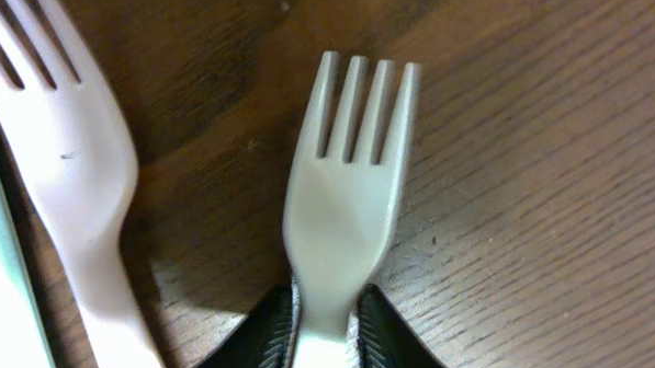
By my estimate, the spot at [74, 310] is 9.1 centimeters from the camera.
Measured from the camera, the closer of the spot at [15, 162] and the spot at [465, 334] is the spot at [15, 162].
The spot at [74, 310] and the spot at [465, 334] are 11.0 centimeters apart.
Of the spot at [332, 182] and the spot at [580, 314], the camera is farther from the spot at [580, 314].
Looking through the camera, the spot at [12, 341] is about 8.7 centimeters away.
The spot at [441, 275] appears at a camera distance of 10.0 centimeters.
